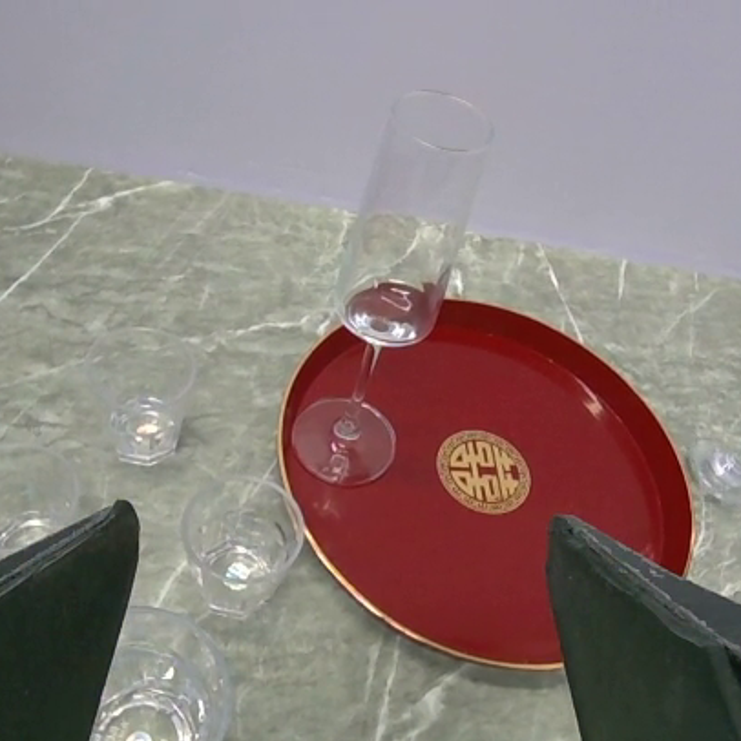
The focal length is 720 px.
Is a left pan the correct fix for the gold emblem being off-centre?
no

Is a left pan the correct fix for the gold emblem being off-centre?
no

Suppose two copies of the tray @ <522, 429> slid sideways at the same speed in opposite directions. Which way, right or left, is the one that exits the photo first going?
right

Between the tray @ <522, 429> and the image centre, which has the larger pixel x-coordinate, the object or the centre?
the object

